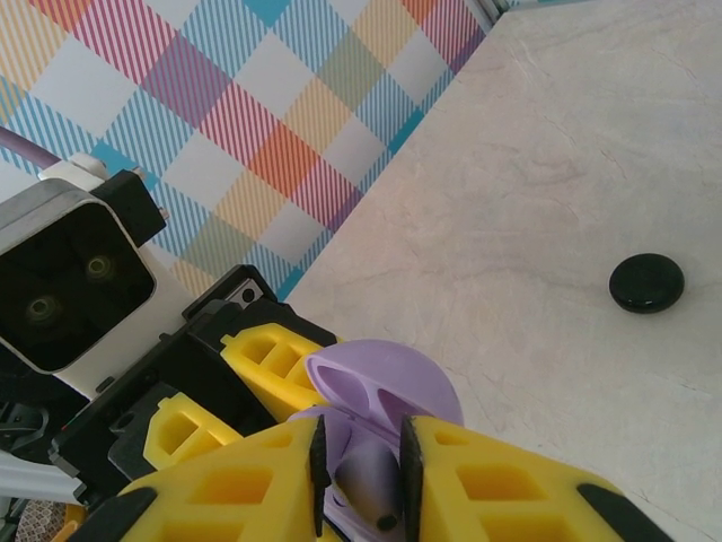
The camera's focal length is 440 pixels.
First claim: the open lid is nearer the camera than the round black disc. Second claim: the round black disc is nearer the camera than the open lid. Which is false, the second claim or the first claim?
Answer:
the second claim
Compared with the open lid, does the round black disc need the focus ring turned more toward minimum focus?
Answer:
no
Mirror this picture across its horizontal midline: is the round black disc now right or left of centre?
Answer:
right
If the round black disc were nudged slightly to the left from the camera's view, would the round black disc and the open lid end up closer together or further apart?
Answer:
closer together
